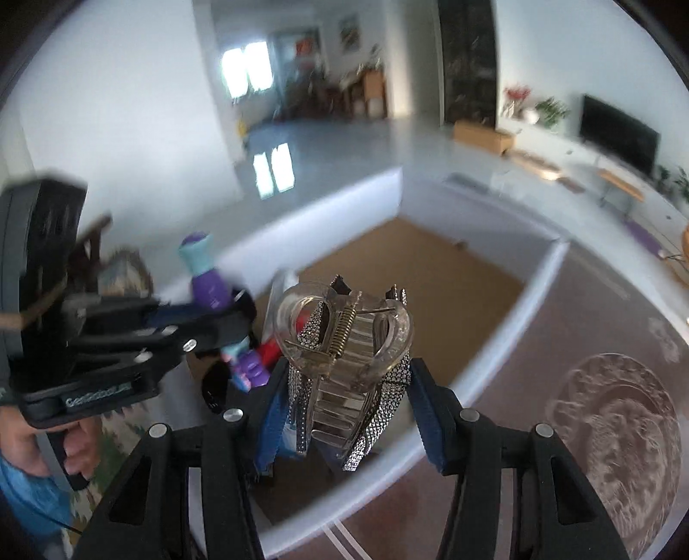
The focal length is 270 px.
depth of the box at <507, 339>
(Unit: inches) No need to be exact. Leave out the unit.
7

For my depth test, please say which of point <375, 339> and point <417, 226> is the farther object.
point <417, 226>

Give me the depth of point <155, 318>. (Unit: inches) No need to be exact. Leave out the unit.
5

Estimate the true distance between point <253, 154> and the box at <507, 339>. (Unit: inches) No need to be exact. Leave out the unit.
141

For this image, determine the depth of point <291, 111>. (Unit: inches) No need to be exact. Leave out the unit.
149

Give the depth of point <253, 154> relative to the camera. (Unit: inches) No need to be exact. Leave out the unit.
115

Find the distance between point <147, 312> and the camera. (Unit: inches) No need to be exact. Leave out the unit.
5

